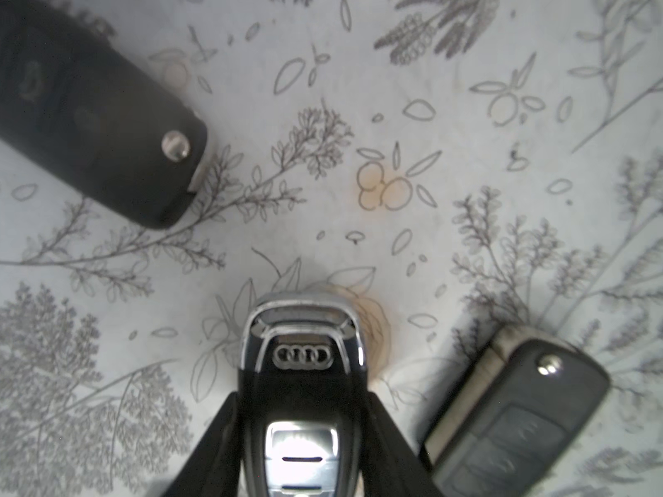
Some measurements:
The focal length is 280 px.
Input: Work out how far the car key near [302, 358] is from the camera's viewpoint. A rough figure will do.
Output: Roughly 8 centimeters.
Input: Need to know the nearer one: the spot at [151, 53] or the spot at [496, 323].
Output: The spot at [151, 53].
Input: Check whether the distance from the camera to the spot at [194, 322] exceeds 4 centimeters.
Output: Yes.
